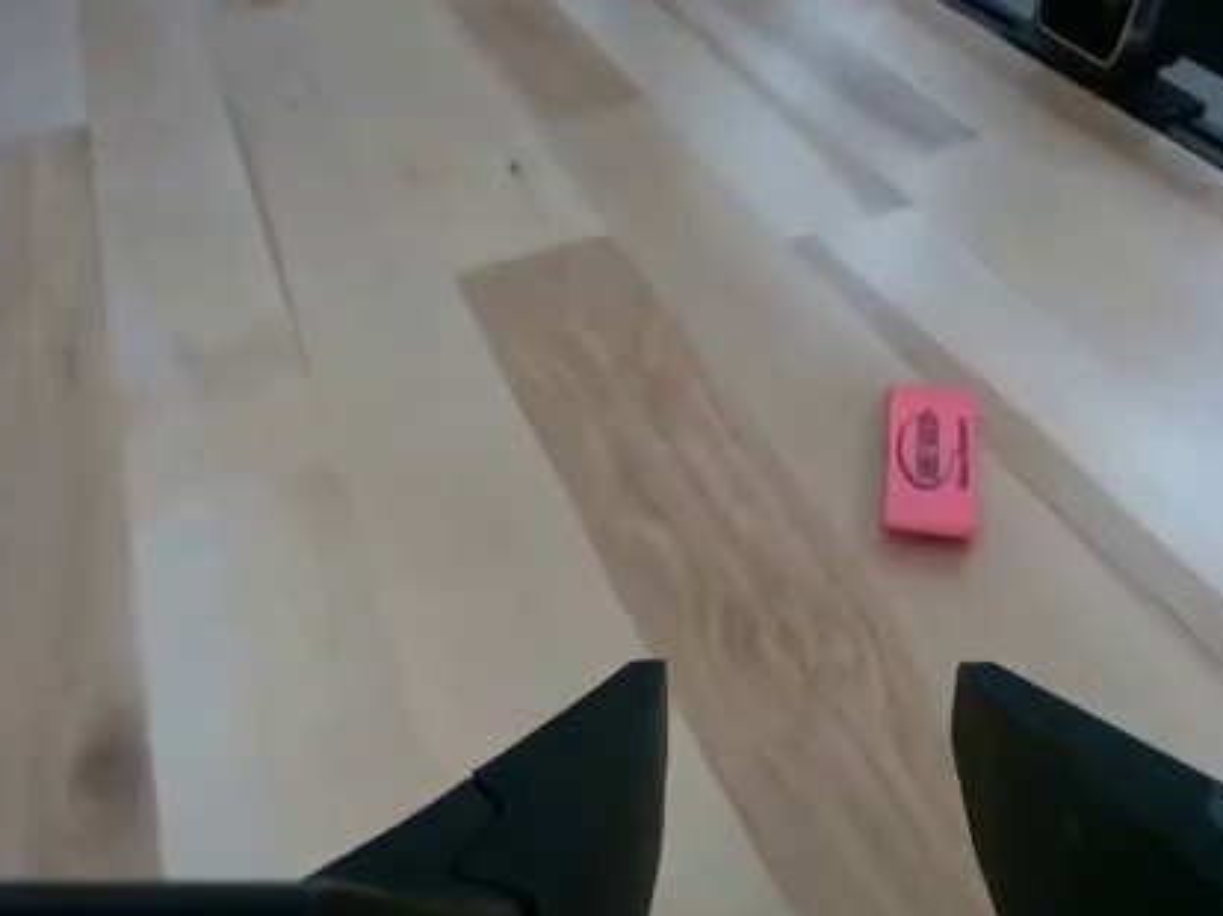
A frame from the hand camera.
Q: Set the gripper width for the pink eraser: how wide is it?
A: Edge to edge, the pink eraser spans 0.019 meters.
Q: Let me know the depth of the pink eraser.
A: The pink eraser appears at a camera distance of 0.196 meters.
